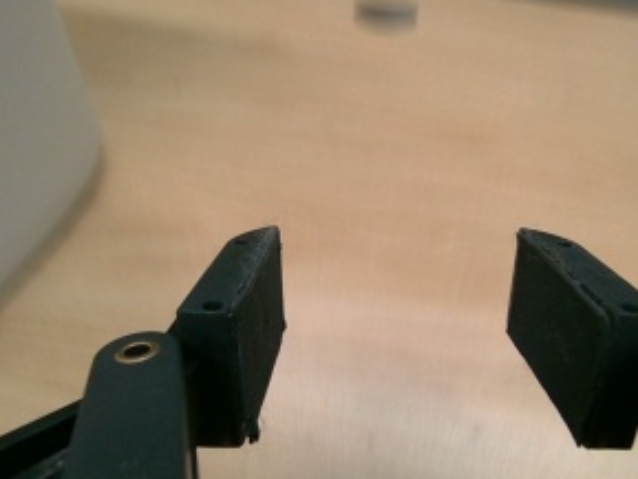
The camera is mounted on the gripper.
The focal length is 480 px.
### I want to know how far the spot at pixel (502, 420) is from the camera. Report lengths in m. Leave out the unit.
0.152

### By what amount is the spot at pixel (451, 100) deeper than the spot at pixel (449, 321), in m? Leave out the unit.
0.104

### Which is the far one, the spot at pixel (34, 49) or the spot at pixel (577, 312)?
spot at pixel (34, 49)

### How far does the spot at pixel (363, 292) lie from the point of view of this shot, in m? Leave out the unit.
0.188

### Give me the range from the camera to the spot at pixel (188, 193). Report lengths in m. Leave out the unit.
0.227

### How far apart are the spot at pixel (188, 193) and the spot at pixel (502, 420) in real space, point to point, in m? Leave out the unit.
0.163

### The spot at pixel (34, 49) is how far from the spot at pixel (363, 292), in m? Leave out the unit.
0.158

